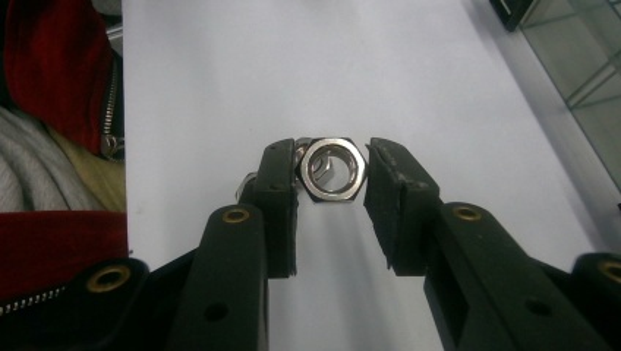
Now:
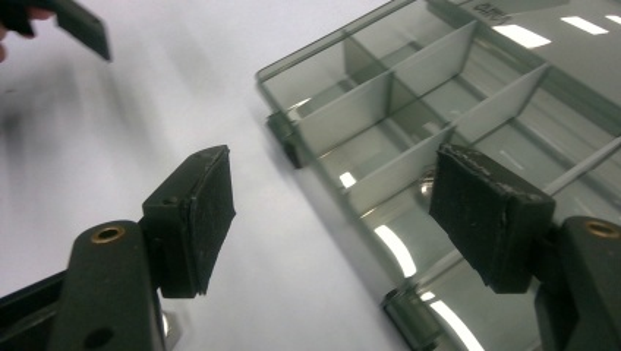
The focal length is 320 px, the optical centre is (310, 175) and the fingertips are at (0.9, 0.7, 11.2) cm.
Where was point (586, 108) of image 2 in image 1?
out of view
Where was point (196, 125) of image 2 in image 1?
out of view
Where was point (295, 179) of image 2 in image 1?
[497, 43]
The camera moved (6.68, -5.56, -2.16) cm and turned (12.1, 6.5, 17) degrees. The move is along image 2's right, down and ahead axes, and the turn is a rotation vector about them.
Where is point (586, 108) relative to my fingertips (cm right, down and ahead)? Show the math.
Same point in image 1: out of view, so can't triangulate
Depth ≈ 16.0 cm
Right of the camera ≈ 14.0 cm
Down from the camera ≈ -3.4 cm
From the fingertips = (right, down, depth) - fingertips = (14.0, -3.4, 16.0) - (0.9, 0.7, 11.2) = (13.1, -4.1, 4.8) cm
Would closing now pinch that exact spot? no
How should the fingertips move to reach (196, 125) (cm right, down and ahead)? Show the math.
Same point in image 1: out of view, so can't triangulate
Depth ≈ 23.8 cm
Right of the camera = (x - centre x) * depth / focal length = (196 - 310) * 23.8 / 320 = -8.5 cm
Down from the camera = (y - centre y) * depth / focal length = (125 - 175) * 23.8 / 320 = -3.7 cm
From the fingertips = (right, down, depth) - fingertips = (-8.5, -3.7, 23.8) - (0.9, 0.7, 11.2) = (-9.4, -4.4, 12.6) cm
Would closing now pinch that exact spot? no
